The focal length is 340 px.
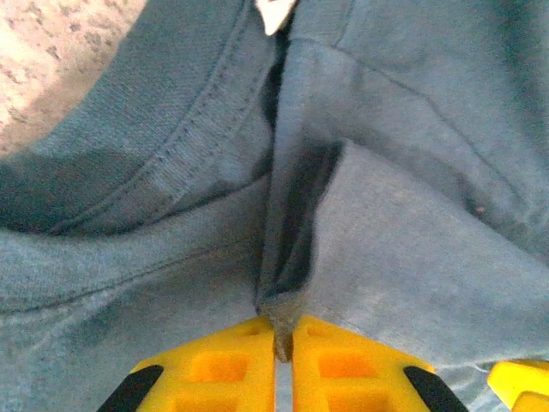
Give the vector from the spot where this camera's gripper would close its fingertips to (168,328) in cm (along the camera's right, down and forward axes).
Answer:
(-3.4, 0.1, 0.6)

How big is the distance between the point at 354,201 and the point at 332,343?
0.04 meters

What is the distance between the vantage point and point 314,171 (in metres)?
0.10

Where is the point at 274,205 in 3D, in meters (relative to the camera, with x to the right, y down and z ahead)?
(-0.001, 0.000, 0.095)

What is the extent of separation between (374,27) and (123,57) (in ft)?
0.21

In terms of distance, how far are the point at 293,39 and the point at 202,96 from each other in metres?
0.03

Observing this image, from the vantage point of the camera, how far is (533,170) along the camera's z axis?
136 millimetres

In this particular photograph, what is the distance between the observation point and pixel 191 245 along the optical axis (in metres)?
0.09

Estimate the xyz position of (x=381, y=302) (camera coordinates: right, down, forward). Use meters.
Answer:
(0.037, 0.034, 0.120)

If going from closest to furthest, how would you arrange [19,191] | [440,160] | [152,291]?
[19,191] < [152,291] < [440,160]

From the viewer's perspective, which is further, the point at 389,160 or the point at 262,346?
the point at 389,160

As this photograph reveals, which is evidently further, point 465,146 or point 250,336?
point 465,146

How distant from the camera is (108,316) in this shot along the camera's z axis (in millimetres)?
87

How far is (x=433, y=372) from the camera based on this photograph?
0.200 ft

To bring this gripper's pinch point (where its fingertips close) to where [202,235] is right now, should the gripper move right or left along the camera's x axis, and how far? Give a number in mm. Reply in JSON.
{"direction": "left", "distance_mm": 21}

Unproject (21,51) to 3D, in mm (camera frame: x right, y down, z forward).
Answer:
(-49, -29, 63)

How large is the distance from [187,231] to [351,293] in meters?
0.06

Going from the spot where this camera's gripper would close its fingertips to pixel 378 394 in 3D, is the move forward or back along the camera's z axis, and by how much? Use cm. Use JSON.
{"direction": "back", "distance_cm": 3.5}

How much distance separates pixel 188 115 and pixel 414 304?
0.336ft

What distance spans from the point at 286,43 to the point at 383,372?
76 millimetres

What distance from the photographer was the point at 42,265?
7.1 centimetres

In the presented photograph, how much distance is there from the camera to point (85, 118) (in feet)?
0.23

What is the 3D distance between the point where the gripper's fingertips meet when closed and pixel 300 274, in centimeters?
1.8

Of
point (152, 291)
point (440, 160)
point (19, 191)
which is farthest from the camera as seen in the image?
point (440, 160)

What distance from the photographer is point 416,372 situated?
0.200 ft

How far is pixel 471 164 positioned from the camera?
123 mm

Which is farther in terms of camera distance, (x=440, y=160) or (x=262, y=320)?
(x=440, y=160)
